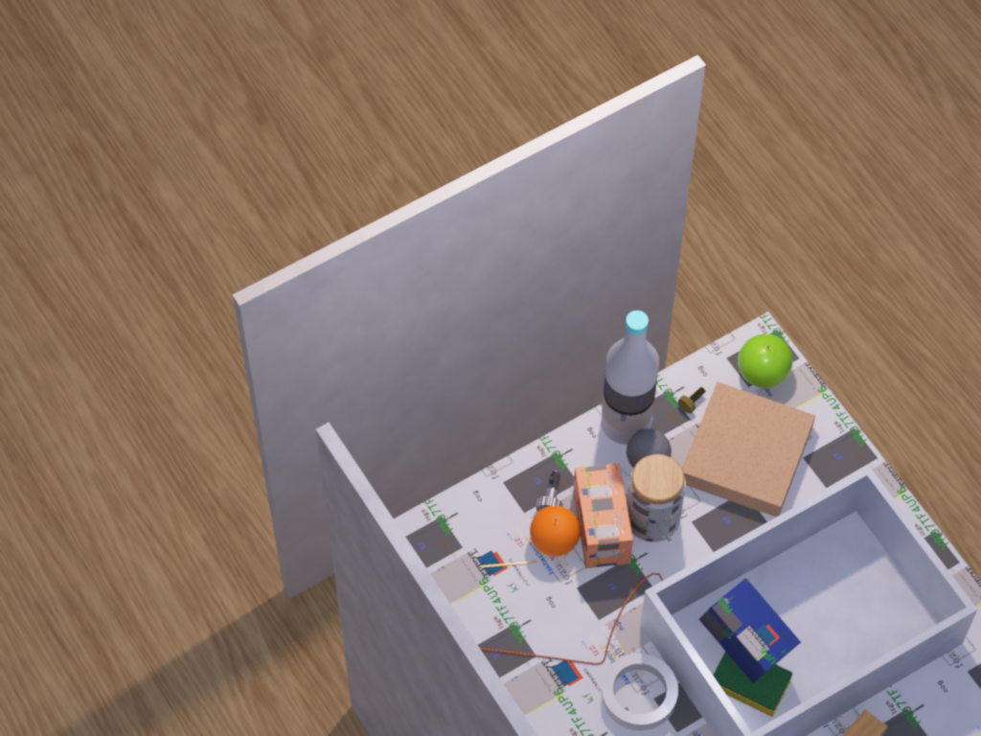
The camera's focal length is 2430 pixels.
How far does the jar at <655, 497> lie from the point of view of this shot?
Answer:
3.42 m
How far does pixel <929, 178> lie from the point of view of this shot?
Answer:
4.61 m
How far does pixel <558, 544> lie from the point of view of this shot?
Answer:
3.48 m
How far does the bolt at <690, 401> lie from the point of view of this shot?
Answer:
3.62 m
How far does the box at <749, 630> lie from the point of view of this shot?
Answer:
3.35 m
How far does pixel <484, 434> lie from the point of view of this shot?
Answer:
4.10 m
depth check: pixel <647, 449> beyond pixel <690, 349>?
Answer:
no
